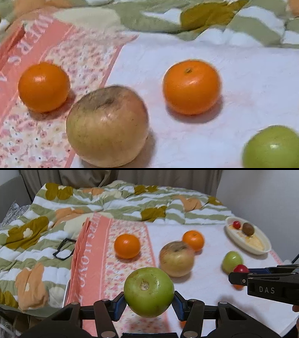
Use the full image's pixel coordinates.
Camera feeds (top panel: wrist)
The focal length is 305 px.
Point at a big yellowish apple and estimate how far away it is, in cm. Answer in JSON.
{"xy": [107, 126], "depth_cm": 23.2}
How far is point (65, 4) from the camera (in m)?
0.859
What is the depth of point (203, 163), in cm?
27.0
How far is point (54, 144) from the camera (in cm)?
29.3
